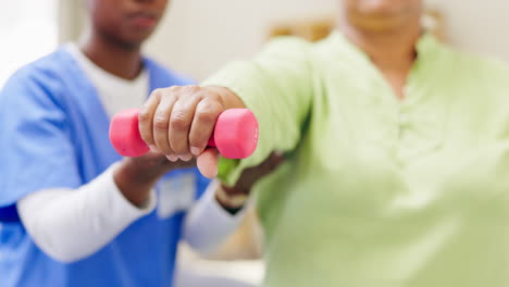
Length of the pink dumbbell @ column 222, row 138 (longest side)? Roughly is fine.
0.17 meters.
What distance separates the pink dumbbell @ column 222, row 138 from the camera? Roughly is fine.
Depth: 0.83 meters.
